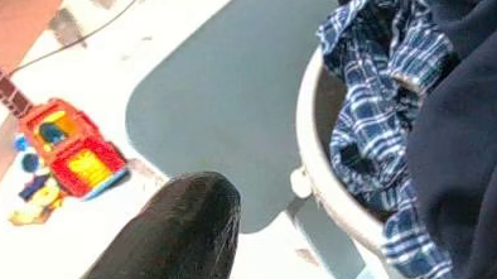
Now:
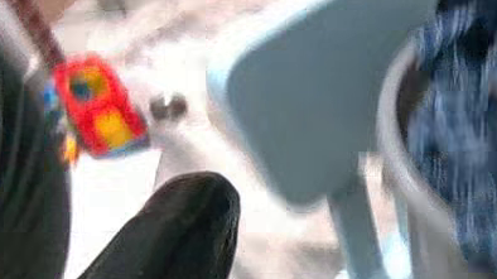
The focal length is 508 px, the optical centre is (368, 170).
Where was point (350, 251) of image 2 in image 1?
[323, 261]
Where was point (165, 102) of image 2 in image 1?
hidden
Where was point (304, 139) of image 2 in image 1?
[235, 160]
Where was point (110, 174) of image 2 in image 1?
[95, 213]
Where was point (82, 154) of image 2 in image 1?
[64, 198]
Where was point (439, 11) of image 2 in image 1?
out of view
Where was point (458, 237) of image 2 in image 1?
[389, 250]
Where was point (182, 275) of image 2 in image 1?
on the gripper
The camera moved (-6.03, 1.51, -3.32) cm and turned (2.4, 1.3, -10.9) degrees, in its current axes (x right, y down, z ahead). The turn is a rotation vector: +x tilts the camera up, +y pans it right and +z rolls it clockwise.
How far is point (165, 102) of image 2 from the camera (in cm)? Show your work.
Match in image 1: hidden, so can't triangulate
Estimated depth ≈ 122.7 cm
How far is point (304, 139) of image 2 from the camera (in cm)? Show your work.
Match in image 1: (235, 160)
Lens distortion: small
Without the rotation = (235, 160) rotated by (-2.4, -1.3, 10.9) degrees = (225, 155)
Parallax in x = 225 − 304 = -79 px
Pixels from centre = 225 − 368 = -143 px
Depth = (focal length × move right − pixels from centre × move ahead) ÷ parallax = (508 × (-6.03) − (-143) × (-3.32)) ÷ (-79) = (-3063.24 − 474.76) ÷ (-79) = -3538 ÷ (-79) = 44.8 cm
